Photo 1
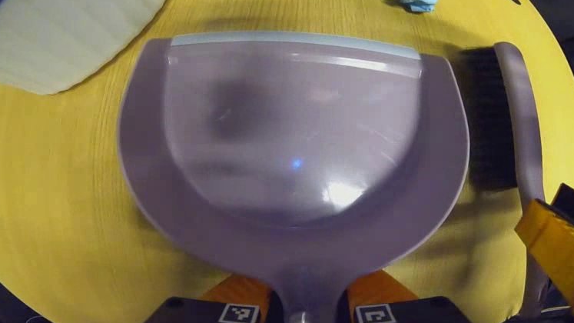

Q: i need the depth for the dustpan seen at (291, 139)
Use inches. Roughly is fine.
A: 6 inches
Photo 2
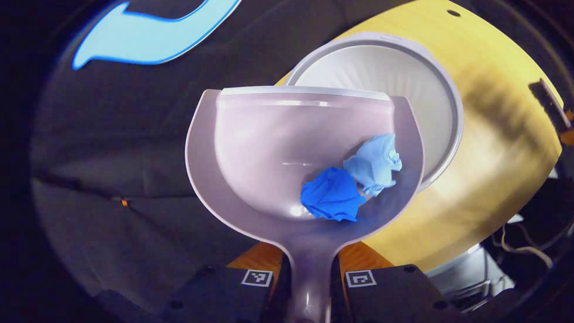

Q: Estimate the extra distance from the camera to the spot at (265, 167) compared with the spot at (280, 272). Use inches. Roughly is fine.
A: 3 inches
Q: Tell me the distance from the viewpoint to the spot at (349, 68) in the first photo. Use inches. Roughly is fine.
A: 6 inches
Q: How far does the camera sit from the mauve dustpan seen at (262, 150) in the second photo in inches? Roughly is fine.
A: 6 inches
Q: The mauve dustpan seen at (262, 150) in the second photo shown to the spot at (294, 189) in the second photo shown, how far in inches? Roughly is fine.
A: 2 inches
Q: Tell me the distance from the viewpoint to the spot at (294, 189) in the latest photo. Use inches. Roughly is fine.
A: 6 inches
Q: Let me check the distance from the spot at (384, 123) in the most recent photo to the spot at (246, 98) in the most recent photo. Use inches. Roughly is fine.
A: 5 inches
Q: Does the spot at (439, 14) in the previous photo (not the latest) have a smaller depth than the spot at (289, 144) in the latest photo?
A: no
